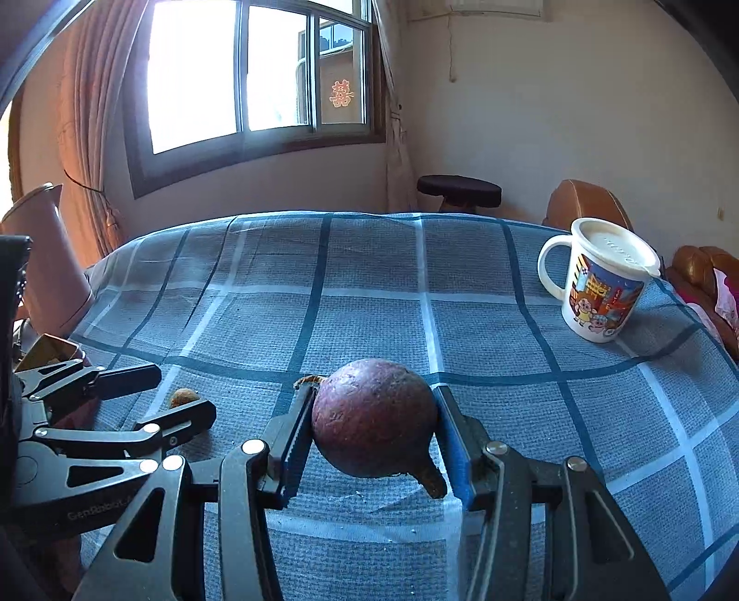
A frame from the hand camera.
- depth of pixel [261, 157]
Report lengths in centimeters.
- 117.7 cm
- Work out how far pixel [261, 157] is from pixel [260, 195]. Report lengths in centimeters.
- 20.2 cm
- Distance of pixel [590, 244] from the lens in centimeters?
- 17.8 cm
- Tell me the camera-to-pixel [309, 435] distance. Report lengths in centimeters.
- 9.7 cm
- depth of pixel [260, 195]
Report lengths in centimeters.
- 126.9 cm
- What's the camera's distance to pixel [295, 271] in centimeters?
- 28.4 cm
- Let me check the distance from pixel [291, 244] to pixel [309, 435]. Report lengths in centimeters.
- 24.7 cm
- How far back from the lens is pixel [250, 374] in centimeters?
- 19.9 cm
